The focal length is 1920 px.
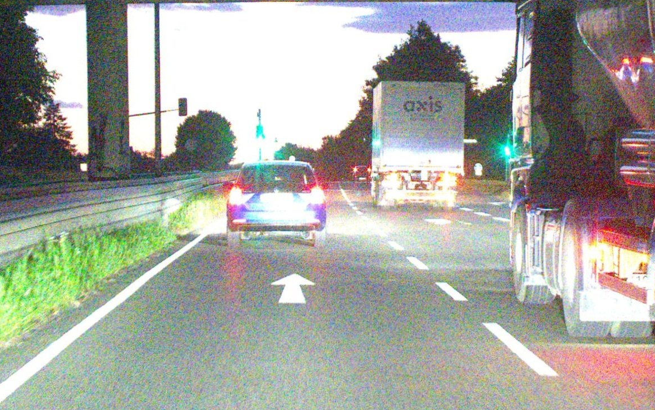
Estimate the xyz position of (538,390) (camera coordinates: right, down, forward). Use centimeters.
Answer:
(135, 117, 1234)

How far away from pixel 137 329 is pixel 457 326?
8.99ft

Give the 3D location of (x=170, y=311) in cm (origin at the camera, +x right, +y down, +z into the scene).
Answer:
(-147, 99, 1803)

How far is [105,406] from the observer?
1142 cm

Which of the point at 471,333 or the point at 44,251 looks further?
the point at 44,251

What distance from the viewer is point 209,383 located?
40.9 feet

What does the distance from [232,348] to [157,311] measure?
11.5ft

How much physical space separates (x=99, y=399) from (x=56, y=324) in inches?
197

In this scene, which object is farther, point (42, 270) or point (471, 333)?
point (42, 270)

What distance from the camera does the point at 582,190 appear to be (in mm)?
18167

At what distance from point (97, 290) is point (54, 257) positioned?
4.90ft

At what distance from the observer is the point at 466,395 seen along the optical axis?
1193 cm

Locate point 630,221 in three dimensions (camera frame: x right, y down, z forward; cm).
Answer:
(233, 12, 1485)

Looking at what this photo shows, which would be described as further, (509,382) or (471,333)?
(471,333)

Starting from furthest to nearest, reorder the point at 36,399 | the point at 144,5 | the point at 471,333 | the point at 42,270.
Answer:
the point at 144,5 > the point at 42,270 > the point at 471,333 > the point at 36,399

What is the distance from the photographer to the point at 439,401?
1165 cm

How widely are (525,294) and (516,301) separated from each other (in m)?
0.76

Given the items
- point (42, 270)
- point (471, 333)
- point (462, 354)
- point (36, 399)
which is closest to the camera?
point (36, 399)

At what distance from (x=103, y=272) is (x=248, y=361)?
24.5 feet

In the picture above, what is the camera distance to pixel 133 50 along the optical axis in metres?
37.1

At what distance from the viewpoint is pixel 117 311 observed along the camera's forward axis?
1787 cm

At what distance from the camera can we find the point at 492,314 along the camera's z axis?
58.2 ft

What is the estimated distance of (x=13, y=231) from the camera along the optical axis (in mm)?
18131
